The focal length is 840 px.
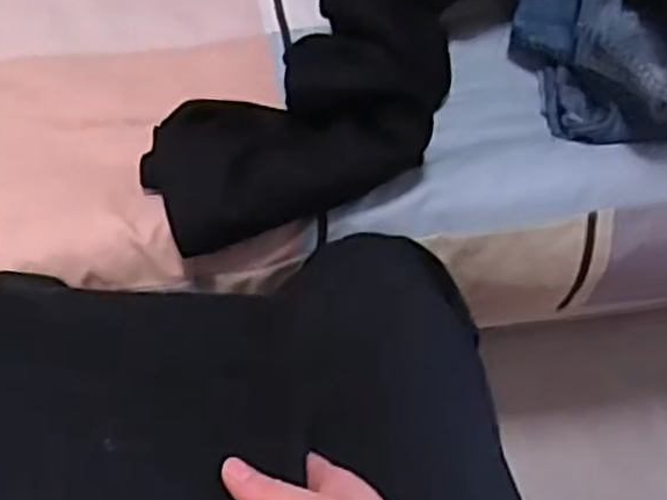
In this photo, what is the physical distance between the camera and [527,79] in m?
0.761

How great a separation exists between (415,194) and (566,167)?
0.119 metres

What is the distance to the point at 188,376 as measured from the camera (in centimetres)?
42.2

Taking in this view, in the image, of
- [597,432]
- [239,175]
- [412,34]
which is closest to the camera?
[239,175]

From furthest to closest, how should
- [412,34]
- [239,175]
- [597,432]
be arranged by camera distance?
[597,432] > [412,34] > [239,175]

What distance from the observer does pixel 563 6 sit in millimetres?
748

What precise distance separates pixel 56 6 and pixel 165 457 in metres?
0.473

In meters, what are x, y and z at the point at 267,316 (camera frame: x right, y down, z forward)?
(-0.036, 0.035, 0.436)

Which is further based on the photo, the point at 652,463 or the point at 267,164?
the point at 652,463

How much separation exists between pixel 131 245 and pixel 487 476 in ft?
0.962

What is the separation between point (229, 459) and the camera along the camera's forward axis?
0.414 meters

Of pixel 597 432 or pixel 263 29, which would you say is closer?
pixel 263 29

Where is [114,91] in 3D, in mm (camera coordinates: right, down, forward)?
(-184, -133, 686)

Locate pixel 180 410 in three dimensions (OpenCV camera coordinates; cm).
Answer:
(-7.9, 8.2, 41.8)

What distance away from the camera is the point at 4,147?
25.38 inches

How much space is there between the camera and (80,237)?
607 mm

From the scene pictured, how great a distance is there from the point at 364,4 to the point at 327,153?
5.84 inches

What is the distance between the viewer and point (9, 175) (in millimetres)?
630

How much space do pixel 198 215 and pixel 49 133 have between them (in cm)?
16.8

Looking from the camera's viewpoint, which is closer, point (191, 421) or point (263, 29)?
point (191, 421)

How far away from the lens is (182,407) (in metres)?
0.418

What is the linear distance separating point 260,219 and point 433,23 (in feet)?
0.806

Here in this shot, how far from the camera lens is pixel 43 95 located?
679 millimetres
